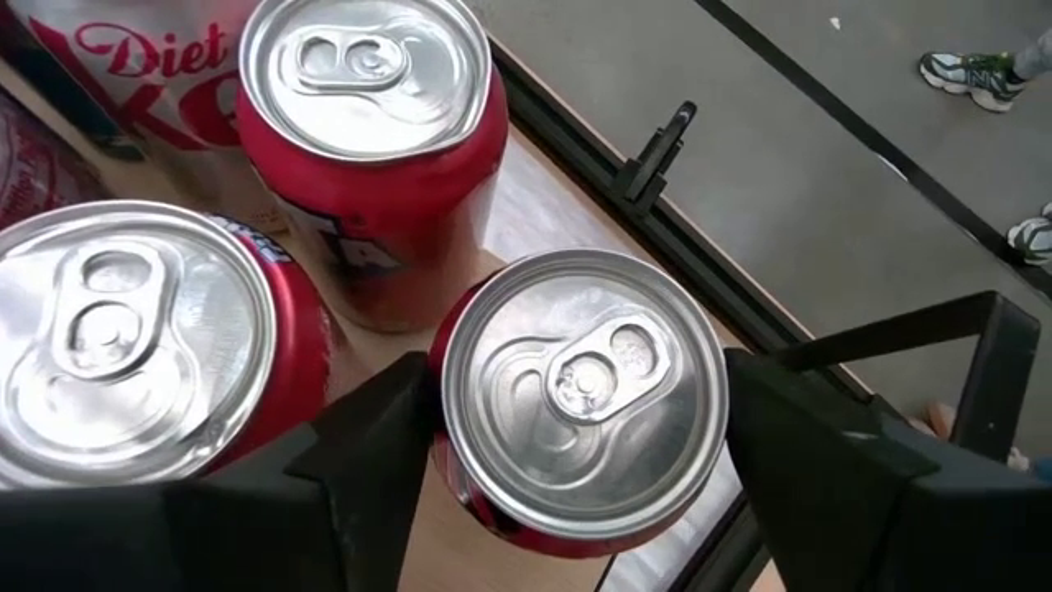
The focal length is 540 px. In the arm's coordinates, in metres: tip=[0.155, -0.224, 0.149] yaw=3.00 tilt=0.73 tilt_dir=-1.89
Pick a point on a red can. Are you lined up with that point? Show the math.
Red can: at (585, 387)
Where the gripper would land if it went straight down: (571, 385)
Error right in the image ≈ -0.001 m
Error up in the image ≈ -0.003 m
Image right, in the arm's axes = (cos(yaw), sin(yaw)) = (cos(3.00), sin(3.00)) = (-0.990, 0.141)
Image up, in the arm's axes = (-sin(yaw), cos(yaw)) = (-0.141, -0.990)
Move = error right · image right + error up · image up = -0.001 · (-0.990, 0.141) + (-0.003) · (-0.141, -0.990) = (0.001, 0.003) m
New position = tip + move = (0.155, -0.224) + (0.001, 0.003) = (0.156, -0.221) m
Length of the move = √(0.001² + 0.003²) = 0.003 m
Lined up (within 0.02 m)? 0.003 < 0.02, so yes
